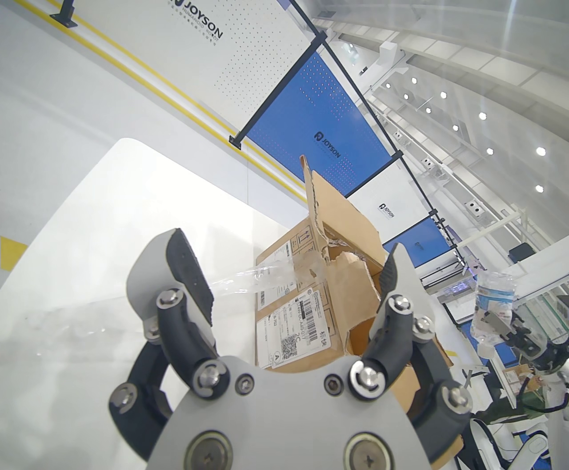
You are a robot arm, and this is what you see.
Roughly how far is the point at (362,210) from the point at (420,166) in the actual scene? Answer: The distance of the point at (362,210) from the point at (420,166) is about 4.48 m.
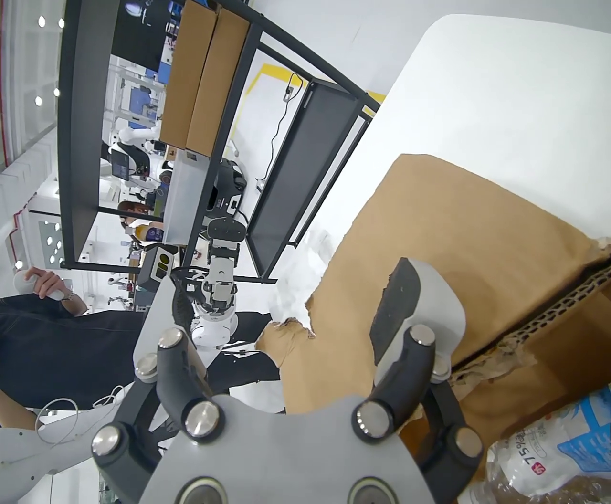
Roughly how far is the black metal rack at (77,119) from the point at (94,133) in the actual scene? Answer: The distance of the black metal rack at (77,119) from the point at (94,133) is about 0.16 m.
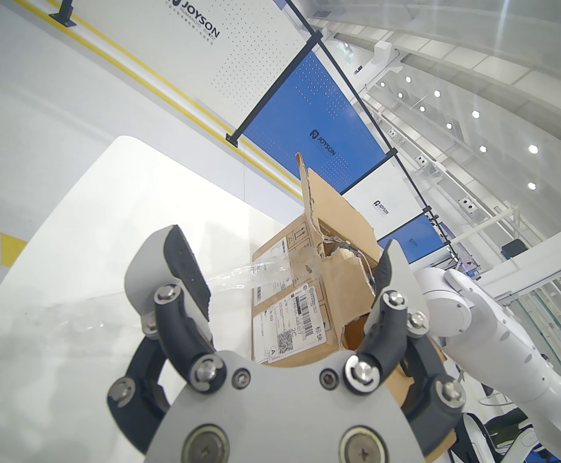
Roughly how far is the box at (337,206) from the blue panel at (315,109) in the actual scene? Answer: The distance of the box at (337,206) from the blue panel at (315,109) is about 1.85 m.
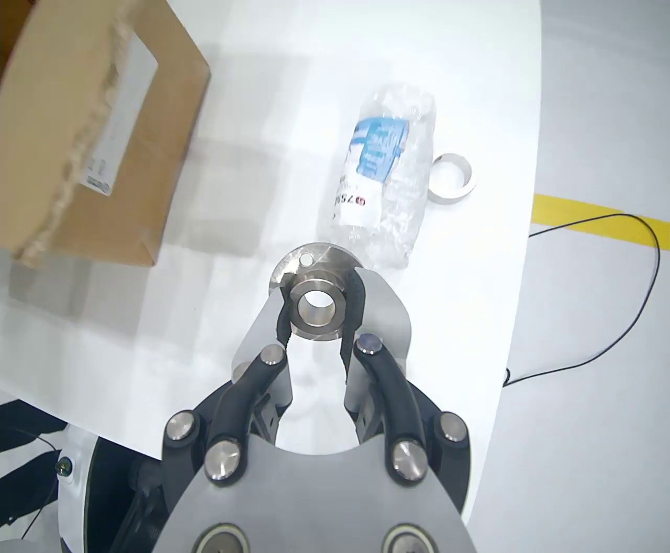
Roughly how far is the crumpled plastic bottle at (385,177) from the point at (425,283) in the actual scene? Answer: The distance of the crumpled plastic bottle at (385,177) from the point at (425,283) is about 0.10 m.
